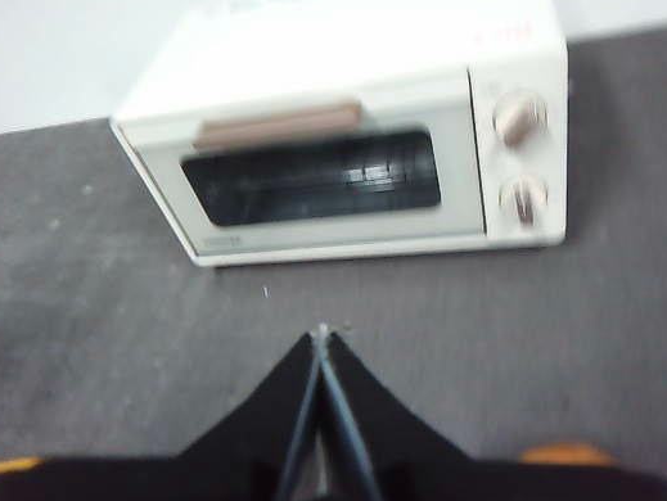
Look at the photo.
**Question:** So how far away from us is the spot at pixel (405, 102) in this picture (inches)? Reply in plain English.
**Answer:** Its depth is about 16.8in.

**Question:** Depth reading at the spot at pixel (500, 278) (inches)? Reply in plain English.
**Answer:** 19.3in, roughly.

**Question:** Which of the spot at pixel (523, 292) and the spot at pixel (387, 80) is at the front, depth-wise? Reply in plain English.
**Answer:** The spot at pixel (387, 80) is nearer the lens.

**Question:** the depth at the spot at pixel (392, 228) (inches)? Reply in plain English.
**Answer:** That's 20.8in.

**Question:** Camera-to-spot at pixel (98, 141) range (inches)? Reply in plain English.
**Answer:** Looks like 34.4in.

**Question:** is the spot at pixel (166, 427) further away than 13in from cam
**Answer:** Yep

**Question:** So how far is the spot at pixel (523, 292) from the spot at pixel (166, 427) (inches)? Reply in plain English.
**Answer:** Straight line: 12.3in.

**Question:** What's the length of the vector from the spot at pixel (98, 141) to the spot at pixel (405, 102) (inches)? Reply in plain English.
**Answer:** Approximately 24.0in.

